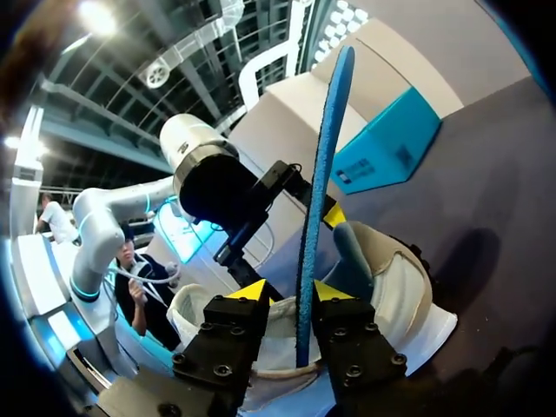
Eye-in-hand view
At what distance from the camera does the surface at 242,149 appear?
About 6.2 feet.
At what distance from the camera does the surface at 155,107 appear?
About 10.8 feet.
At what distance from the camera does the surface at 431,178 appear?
About 0.9 feet.
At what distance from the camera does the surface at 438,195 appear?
About 0.7 feet.
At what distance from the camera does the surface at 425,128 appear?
About 1.1 feet.
